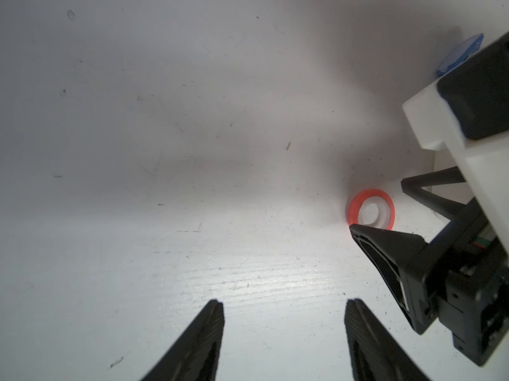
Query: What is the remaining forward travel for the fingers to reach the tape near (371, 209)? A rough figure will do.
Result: 0.12 metres
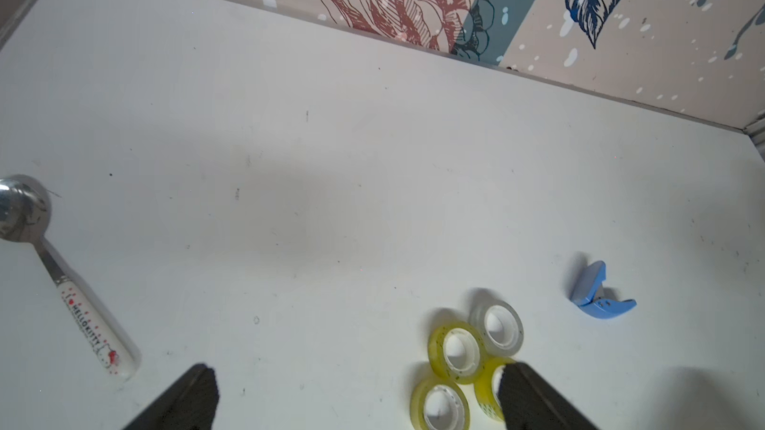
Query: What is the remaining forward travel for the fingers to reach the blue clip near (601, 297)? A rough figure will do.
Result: 0.20 metres
